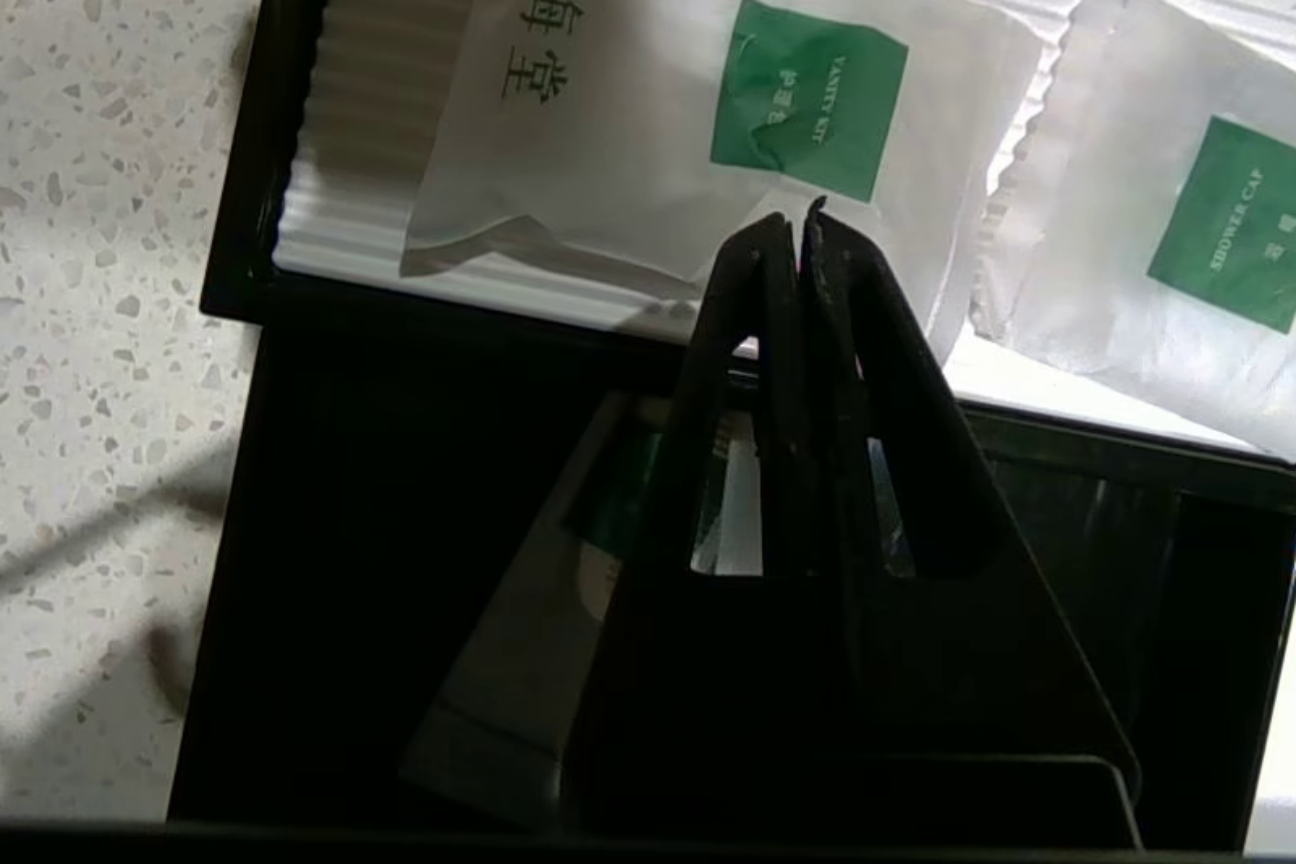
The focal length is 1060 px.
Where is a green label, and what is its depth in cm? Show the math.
Pixel: (1266, 216)
Endpoints: (1225, 309), (1294, 147)
Size in the image = √((1294 - 1225)² + (309 - 147)²) = 176 px
Actual size ≈ 3.0 cm
Distance = focal length · actual size / size in the image = 1060 · 3.0 / 176 = 18.1 cm
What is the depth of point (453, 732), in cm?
22.7
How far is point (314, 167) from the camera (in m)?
0.18
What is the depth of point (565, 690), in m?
0.23
